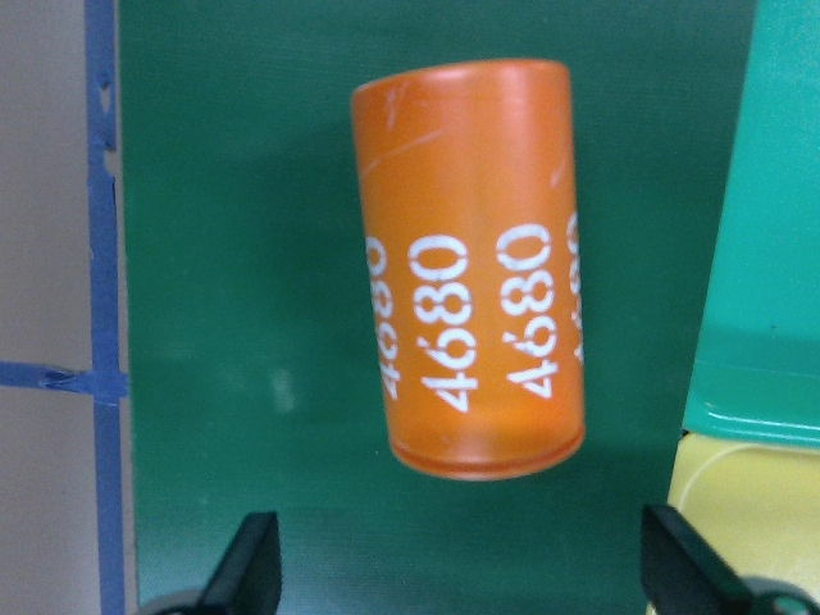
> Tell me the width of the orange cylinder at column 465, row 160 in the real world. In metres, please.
0.044
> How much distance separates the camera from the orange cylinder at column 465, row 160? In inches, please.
4.4
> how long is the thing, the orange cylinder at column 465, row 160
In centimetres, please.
8.1
